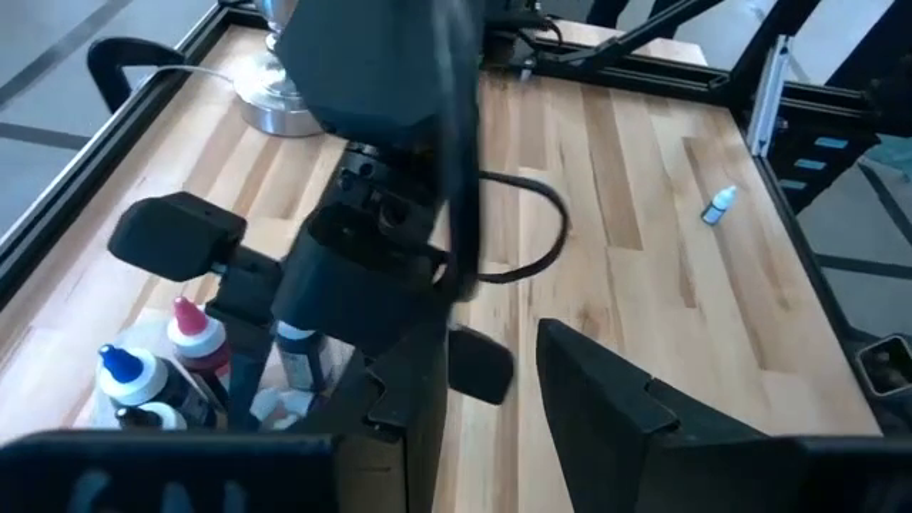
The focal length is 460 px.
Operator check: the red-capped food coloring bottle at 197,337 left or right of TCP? Left.
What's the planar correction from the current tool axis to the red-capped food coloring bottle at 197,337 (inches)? 6.3 inches to the left, 2.9 inches down.
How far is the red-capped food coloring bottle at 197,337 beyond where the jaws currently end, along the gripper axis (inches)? 5.2 inches.
